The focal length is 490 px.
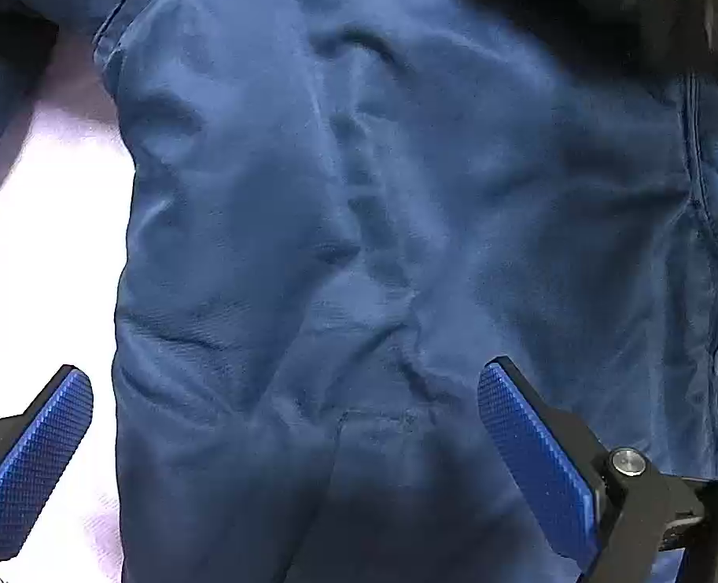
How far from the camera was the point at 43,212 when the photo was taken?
20.3 centimetres

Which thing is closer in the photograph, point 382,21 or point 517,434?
point 517,434

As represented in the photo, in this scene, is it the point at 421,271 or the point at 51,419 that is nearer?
the point at 51,419

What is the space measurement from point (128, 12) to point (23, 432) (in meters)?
0.14

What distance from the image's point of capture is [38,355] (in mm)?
196

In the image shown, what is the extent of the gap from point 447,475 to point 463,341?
0.05m

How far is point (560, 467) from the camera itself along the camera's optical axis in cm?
8.0

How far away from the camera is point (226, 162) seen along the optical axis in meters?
0.15

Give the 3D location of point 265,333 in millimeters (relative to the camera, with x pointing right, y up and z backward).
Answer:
(-34, -15, -174)

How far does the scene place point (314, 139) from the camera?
0.16 metres

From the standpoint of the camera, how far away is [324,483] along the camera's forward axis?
0.570 feet

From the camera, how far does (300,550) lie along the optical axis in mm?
168

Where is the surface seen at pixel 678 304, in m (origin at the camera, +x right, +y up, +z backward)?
(0.156, -0.012, -0.198)

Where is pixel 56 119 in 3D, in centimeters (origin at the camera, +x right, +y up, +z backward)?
(-16.0, 8.9, -20.9)

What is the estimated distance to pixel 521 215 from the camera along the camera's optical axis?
189 mm

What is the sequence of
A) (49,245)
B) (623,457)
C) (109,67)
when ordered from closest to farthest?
(623,457)
(109,67)
(49,245)

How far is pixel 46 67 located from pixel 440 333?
0.817ft

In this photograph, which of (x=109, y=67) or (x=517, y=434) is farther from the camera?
(x=109, y=67)

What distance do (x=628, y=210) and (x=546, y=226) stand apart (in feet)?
0.15

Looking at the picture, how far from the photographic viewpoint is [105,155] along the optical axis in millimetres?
209

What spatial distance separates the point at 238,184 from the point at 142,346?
7.3cm

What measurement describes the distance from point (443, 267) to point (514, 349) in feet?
0.15

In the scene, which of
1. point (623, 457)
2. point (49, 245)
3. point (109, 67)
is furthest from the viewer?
point (49, 245)
